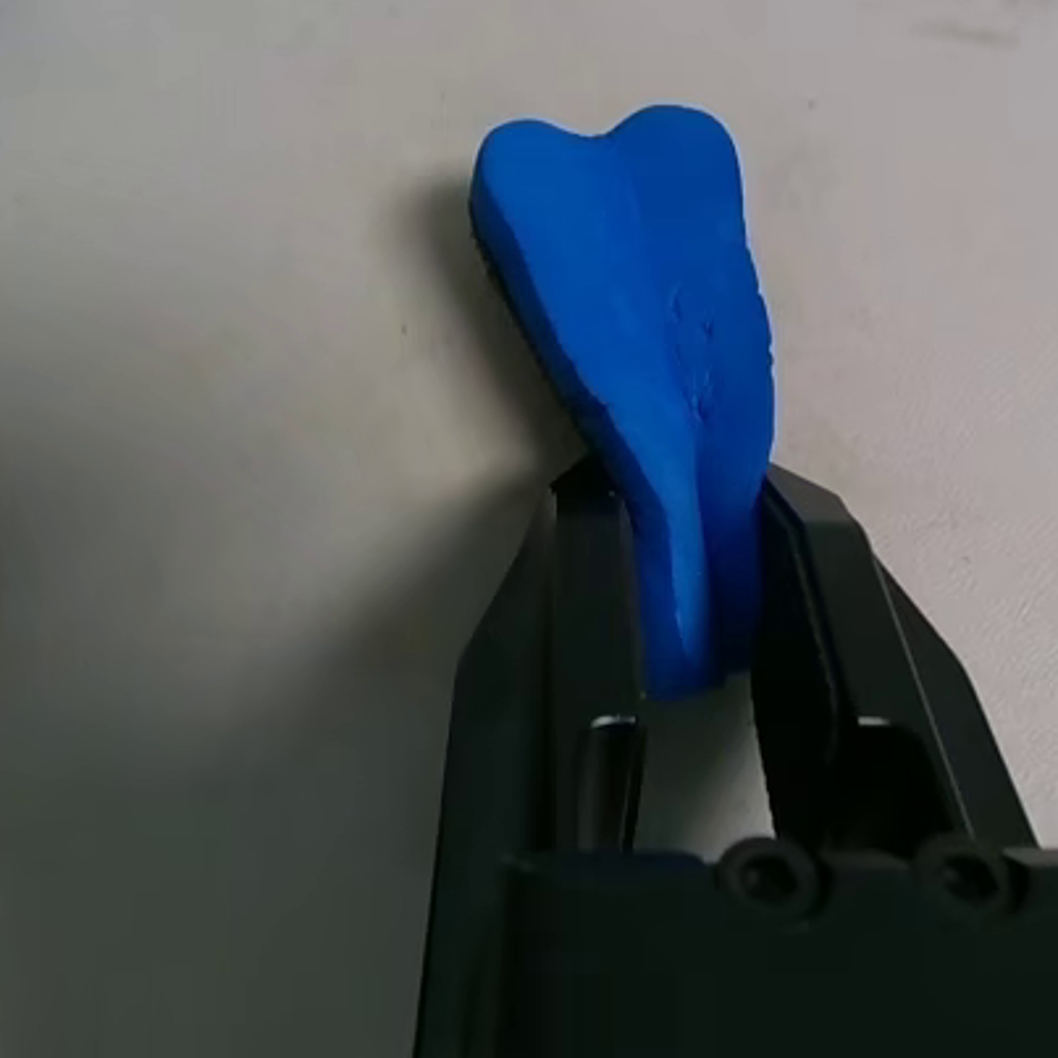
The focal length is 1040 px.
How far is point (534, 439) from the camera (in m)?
0.148
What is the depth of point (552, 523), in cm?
10.7
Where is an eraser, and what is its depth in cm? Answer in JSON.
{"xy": [647, 350], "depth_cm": 12.5}
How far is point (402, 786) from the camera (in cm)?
13.3
